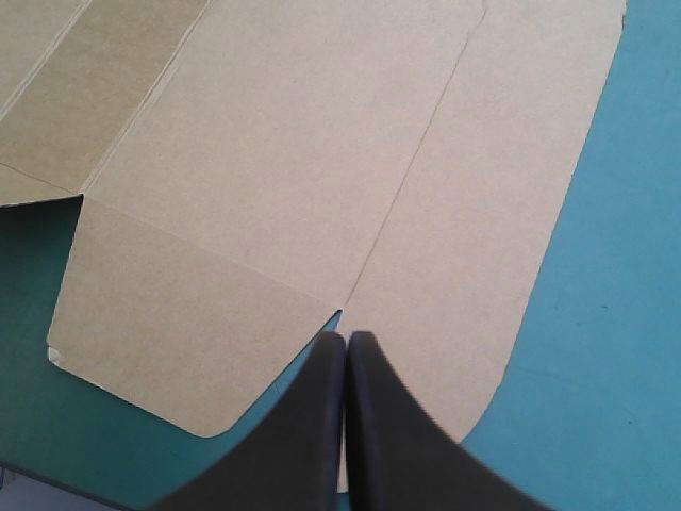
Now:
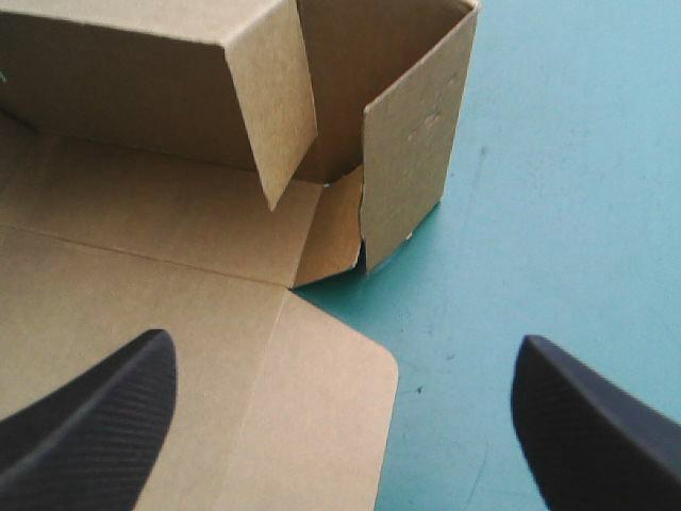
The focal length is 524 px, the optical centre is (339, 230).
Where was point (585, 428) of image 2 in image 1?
on the gripper
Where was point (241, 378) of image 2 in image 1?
[233, 243]
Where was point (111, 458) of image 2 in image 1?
on the gripper
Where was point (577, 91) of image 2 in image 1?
out of view
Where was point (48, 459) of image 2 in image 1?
on the gripper
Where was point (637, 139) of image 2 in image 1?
out of view
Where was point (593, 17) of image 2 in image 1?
out of view
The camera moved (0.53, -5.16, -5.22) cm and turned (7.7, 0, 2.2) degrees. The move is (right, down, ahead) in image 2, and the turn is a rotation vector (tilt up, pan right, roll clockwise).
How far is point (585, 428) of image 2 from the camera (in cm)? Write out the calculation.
Match in image 1: it moves with the camera, so can't triangulate
Depth by eye ~ 9.1 cm
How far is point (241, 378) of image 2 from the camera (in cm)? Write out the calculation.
Match in image 1: (233, 243)
Lens distortion: small
Corrected for the turn = (233, 243) rotated by (-7.7, 0, -2.2) degrees = (234, 318)
Shift in y = 318 - 378 = -60 px
Pixels from centre = 318 - 230 = 88 px
Depth = (focal length * move down - pixels from centre * move ahead) / shift = (524 * (-5.16) - 88 * (-5.22)) / (-60) = (-2703.84 - (-459.36)) / (-60) = -2244.48 / (-60) = 37.4 cm
